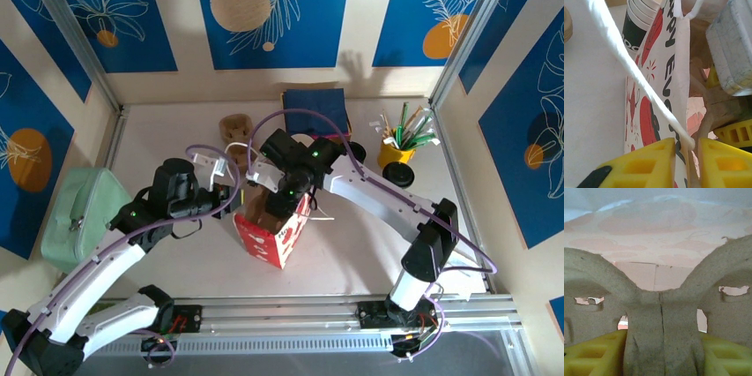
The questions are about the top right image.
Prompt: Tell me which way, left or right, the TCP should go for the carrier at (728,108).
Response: It's right for the carrier at (728,108).

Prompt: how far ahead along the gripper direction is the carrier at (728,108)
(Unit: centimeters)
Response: 6 cm along the approach axis.

